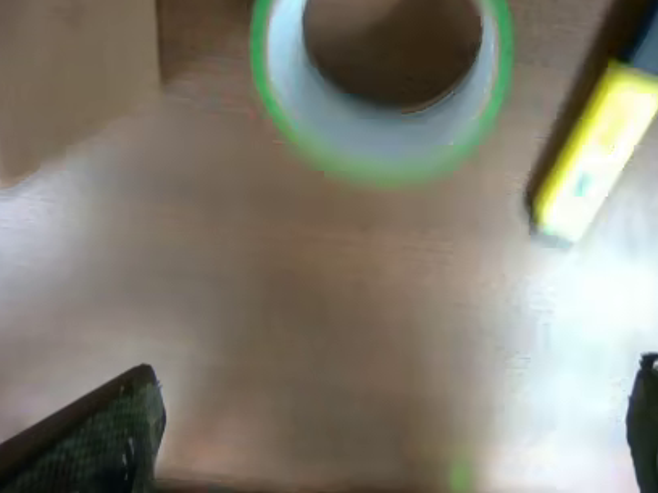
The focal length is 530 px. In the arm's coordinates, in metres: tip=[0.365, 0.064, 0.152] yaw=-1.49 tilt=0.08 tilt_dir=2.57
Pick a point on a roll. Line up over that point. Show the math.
Roll: pixel (378, 147)
Where the gripper would land: (416, 111)
Error right in the picture ≈ -0.016 m
Error up in the picture ≈ -0.007 m
Picture right, in the arm's axes = (cos(yaw), sin(yaw)) = (cos(-1.49), sin(-1.49)) = (0.081, -0.997)
Picture up, in the arm's axes = (-sin(yaw), cos(yaw)) = (0.997, 0.081)
Move = error right × picture right + error up × picture up = -0.016 × (0.081, -0.997) + (-0.007) × (0.997, 0.081) = (-0.008, 0.015) m
Goal = tip + move = (0.365, 0.064) + (-0.008, 0.015) = (0.357, 0.079) m
Length of the move = √((-0.008)² + 0.015²) = 0.017 m
Lined up before moving (within 0.02 m)? 0.017 < 0.02, so yes
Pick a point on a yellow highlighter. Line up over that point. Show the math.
Yellow highlighter: pixel (624, 103)
Where the gripper would land: (416, 111)
Error right in the picture ≈ 0.085 m
Error up in the picture ≈ 0.010 m
Picture right, in the arm's axes = (cos(yaw), sin(yaw)) = (cos(-1.49), sin(-1.49)) = (0.081, -0.997)
Picture up, in the arm's axes = (-sin(yaw), cos(yaw)) = (0.997, 0.081)
Move = error right × picture right + error up × picture up = 0.085 × (0.081, -0.997) + 0.010 × (0.997, 0.081) = (0.017, -0.084) m
Goal = tip + move = (0.365, 0.064) + (0.017, -0.084) = (0.382, -0.020) m
Length of the move = √(0.017² + (-0.084)²) = 0.086 m
Lined up before moving (within 0.02 m)? 0.086 ≥ 0.02, so no
